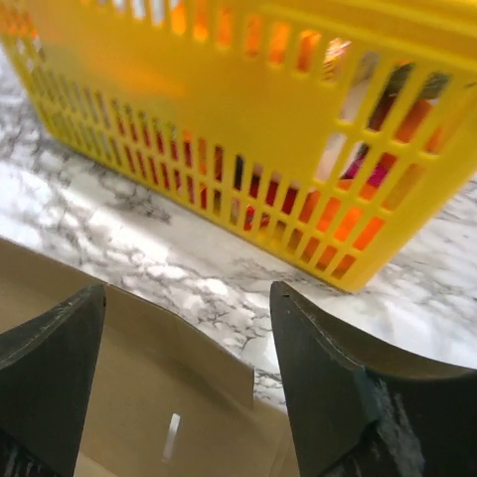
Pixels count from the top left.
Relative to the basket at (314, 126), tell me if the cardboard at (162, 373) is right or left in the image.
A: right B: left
B: left
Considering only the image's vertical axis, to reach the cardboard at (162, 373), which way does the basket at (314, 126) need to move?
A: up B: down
B: down
